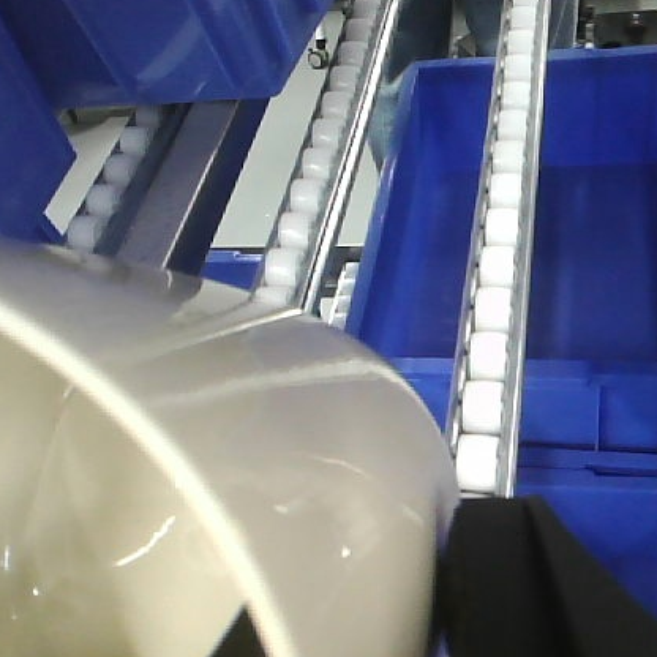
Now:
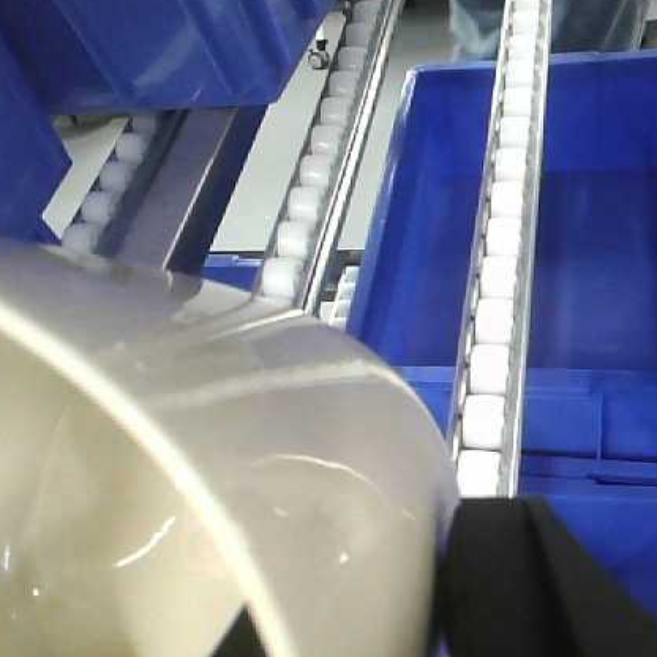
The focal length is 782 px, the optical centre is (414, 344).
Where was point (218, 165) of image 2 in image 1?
[220, 160]
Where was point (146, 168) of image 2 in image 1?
[148, 162]
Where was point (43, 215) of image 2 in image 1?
[46, 212]
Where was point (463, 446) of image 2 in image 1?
[462, 430]
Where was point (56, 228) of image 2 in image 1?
[58, 224]
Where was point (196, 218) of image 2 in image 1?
[197, 215]
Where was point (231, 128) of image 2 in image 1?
[233, 122]
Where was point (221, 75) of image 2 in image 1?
[224, 68]
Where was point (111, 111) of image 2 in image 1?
[114, 106]
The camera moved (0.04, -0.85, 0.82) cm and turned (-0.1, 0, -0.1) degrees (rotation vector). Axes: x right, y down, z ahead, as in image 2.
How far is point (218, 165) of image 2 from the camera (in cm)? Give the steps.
In image 1: (220, 160)
Lens distortion: small
With the camera's turn undone = (220, 160) rotated by (0.1, 0, 0.1) degrees = (220, 158)
Disparity in y = 158 - 165 = -7 px, too small to triangulate
Estimated depth ~ 59.5 cm
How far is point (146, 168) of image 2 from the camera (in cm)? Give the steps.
In image 1: (148, 162)
Lens distortion: small
With the camera's turn undone = (148, 162) rotated by (0.1, 0, 0.1) degrees = (148, 160)
Disparity in y = 160 - 168 = -8 px, too small to triangulate
Estimated depth ~ 63.0 cm
